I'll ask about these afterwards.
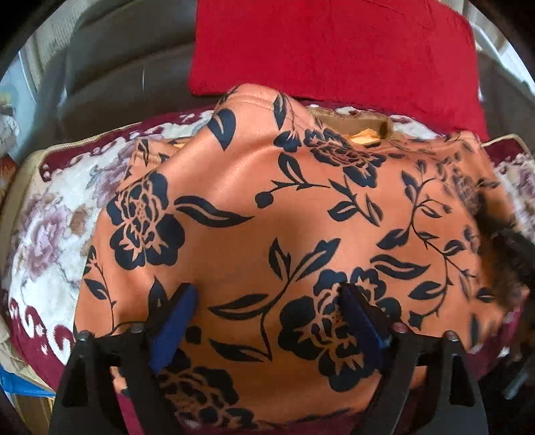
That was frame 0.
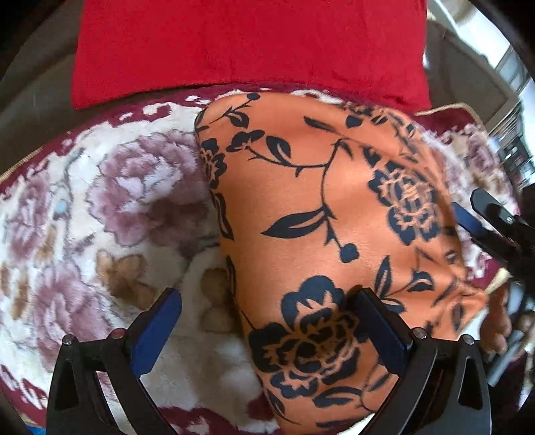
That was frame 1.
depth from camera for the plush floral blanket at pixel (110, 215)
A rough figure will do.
145 mm.
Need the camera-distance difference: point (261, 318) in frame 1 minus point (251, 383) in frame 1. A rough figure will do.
-26 mm.
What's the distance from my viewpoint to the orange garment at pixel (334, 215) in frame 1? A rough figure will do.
110 mm.
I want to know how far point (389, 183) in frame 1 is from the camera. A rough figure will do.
121 mm.
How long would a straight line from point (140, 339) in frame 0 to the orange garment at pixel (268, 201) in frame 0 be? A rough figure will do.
99 mm.
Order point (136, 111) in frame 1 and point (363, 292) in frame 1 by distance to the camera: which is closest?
Point (363, 292) in frame 1.
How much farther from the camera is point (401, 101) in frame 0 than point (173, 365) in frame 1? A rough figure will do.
197 mm.
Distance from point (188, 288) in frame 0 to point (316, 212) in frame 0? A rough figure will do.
83 mm.
